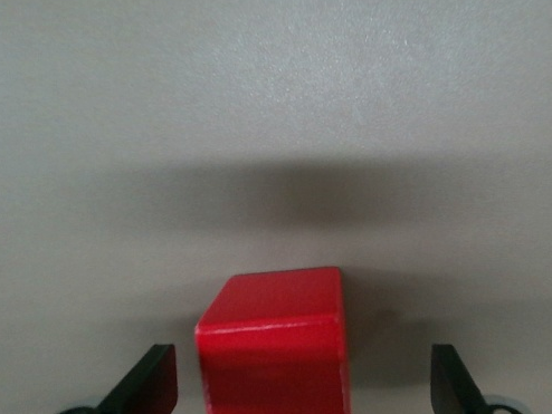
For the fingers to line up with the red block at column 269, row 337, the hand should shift 0.010 meters to the left.
